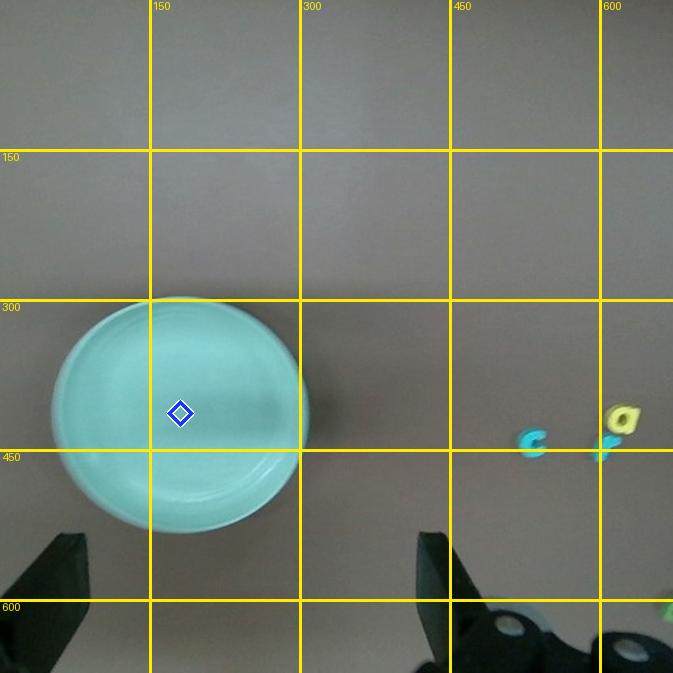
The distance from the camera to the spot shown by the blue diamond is 46.1 centimeters.
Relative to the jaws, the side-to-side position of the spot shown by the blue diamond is 8.0 centimeters to the left.
